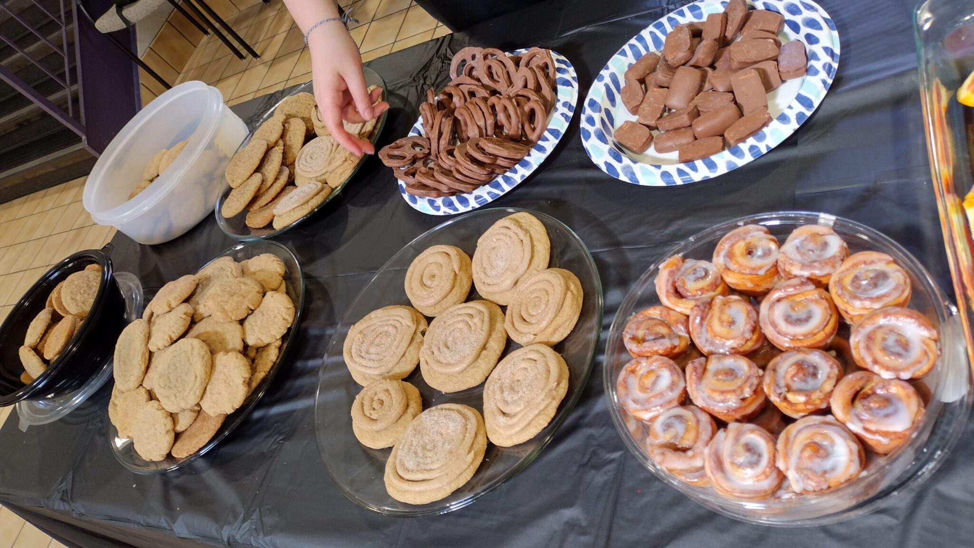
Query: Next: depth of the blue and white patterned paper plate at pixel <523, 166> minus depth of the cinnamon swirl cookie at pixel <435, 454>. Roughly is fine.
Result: about 15 cm
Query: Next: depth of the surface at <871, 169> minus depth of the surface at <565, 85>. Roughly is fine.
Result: about -18 cm
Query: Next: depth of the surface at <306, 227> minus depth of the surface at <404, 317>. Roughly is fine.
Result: about 21 cm
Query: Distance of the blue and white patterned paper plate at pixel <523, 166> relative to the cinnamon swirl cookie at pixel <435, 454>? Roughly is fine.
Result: about 30 cm
